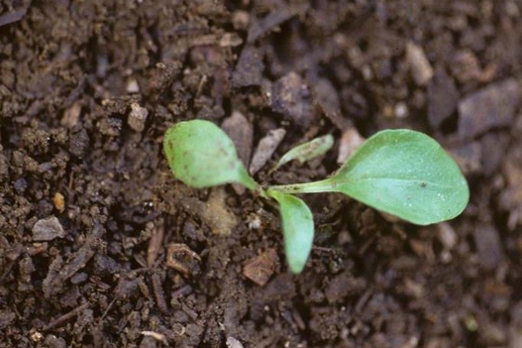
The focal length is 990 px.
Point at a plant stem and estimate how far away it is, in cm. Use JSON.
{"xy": [307, 187], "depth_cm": 13.7}
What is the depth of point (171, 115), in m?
0.14
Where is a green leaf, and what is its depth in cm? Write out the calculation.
Position in the image: (400, 178)
Edge pixels: (273, 186), (468, 186)
Apparent size = 468 - 273 = 195 px
Real size ~ 2.7 cm
Depth = focal length * real size / apparent size = 990 * 2.7 / 195 = 13.7 cm
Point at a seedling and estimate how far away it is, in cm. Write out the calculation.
Position in the image: (364, 176)
Edge pixels: (170, 165), (468, 188)
Apparent size = sqrt((468 - 170)**2 + (188 - 165)**2) = 299 px
Real size ~ 4.1 cm
Depth = focal length * real size / apparent size = 990 * 4.1 / 299 = 13.6 cm
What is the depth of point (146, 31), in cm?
14.6
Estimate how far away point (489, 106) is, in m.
0.17
